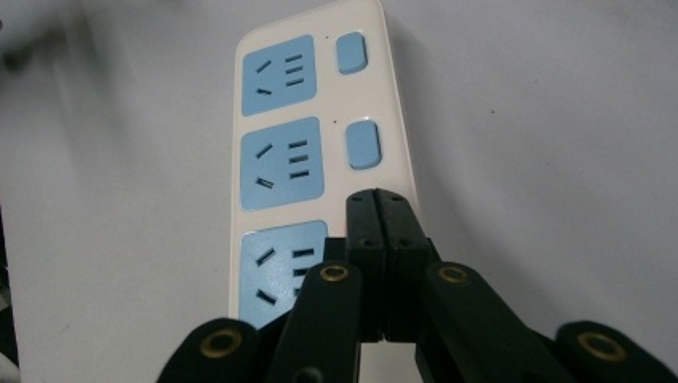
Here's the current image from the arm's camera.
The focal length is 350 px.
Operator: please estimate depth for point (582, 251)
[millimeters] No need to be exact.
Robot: 120 millimetres
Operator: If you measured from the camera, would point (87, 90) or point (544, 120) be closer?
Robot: point (544, 120)
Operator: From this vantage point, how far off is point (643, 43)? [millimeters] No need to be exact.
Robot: 136 millimetres
